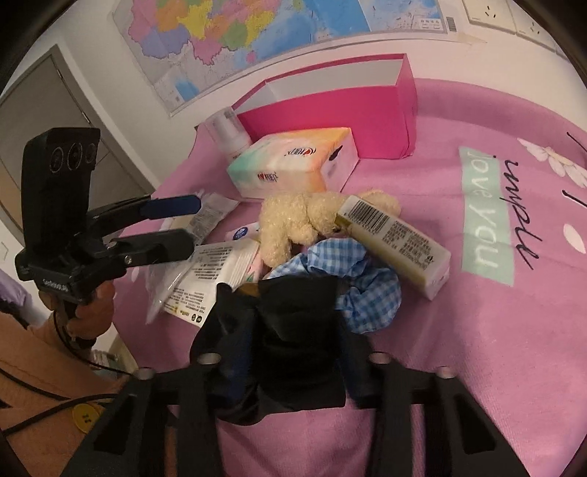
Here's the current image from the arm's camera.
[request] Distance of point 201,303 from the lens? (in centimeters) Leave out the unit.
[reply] 16.2
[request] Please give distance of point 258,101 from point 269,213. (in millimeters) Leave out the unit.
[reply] 327
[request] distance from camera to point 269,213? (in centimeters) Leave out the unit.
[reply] 17.4
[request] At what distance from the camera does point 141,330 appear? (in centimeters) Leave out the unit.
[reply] 22.0
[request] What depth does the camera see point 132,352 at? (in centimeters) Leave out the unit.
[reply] 20.5
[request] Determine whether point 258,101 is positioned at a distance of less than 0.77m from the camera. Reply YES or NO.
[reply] YES
